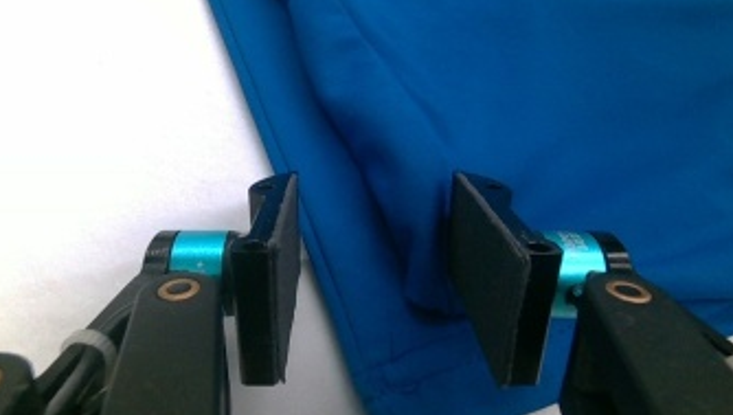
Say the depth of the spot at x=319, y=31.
12.8 cm

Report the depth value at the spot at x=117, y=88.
12.1 cm

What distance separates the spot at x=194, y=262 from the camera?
7.4 cm

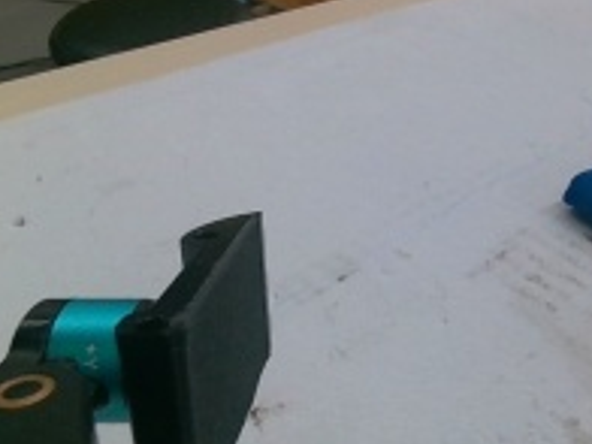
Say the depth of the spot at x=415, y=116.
40.3 cm

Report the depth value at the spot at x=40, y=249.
30.5 cm

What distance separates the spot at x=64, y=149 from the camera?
36.9 cm

